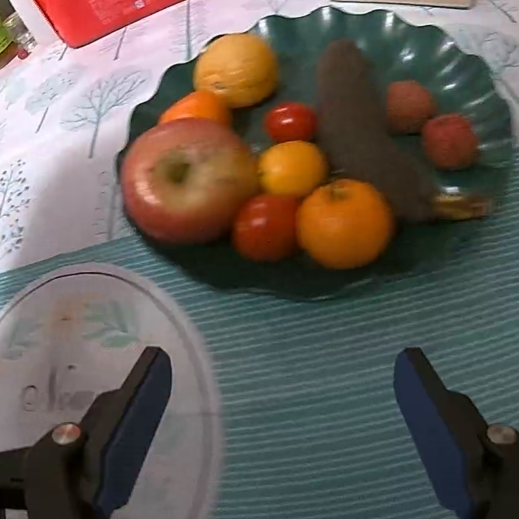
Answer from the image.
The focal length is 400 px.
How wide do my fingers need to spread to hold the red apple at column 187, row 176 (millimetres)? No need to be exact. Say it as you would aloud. sixty-six millimetres
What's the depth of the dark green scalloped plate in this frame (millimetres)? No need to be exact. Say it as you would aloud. two hundred fifty-four millimetres
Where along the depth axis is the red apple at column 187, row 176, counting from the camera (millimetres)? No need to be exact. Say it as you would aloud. one hundred seventy-five millimetres
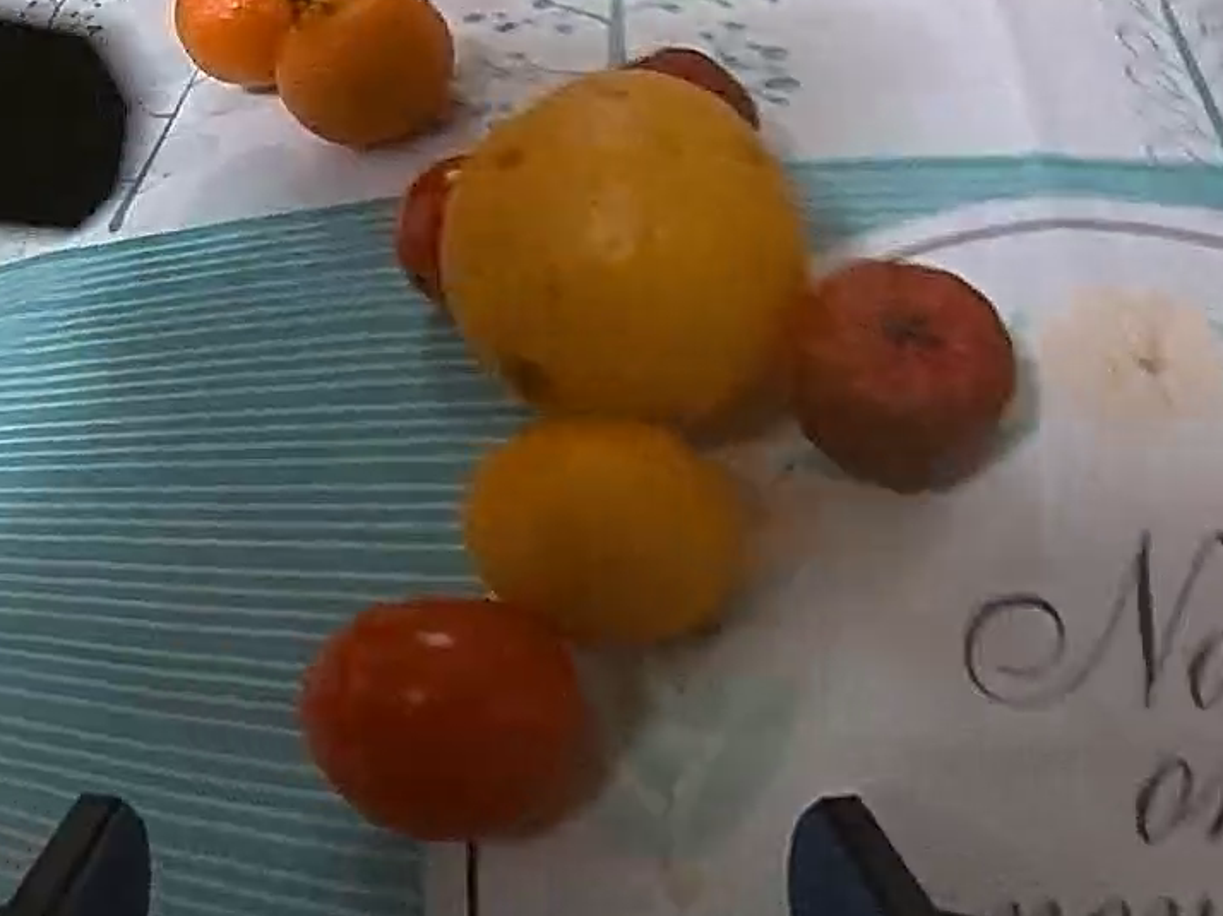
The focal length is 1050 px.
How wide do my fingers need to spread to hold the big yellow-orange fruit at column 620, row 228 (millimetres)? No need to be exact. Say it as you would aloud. fifty-one millimetres
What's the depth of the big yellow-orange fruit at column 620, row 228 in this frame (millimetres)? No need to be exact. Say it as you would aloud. one hundred twenty-nine millimetres
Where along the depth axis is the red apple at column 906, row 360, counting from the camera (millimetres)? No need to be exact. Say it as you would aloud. one hundred twenty-eight millimetres
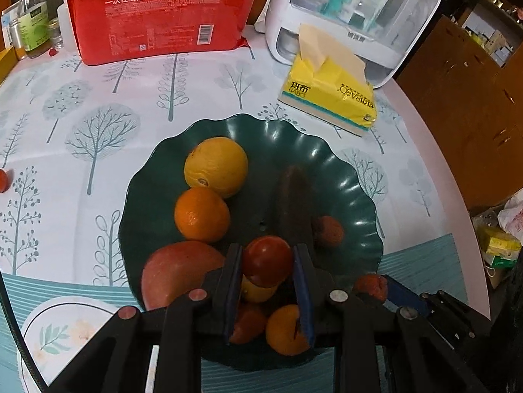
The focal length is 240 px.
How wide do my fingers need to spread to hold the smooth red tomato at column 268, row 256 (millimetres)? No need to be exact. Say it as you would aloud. twenty-six millimetres
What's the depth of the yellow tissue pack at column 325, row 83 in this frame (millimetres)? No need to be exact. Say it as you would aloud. two hundred seventy-eight millimetres
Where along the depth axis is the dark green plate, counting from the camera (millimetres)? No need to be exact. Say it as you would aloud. two hundred fifty-five millimetres
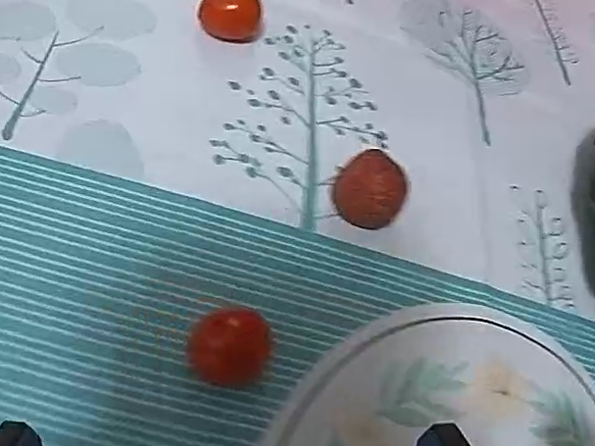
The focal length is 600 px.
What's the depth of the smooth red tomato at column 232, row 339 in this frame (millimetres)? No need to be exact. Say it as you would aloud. one hundred ninety-three millimetres
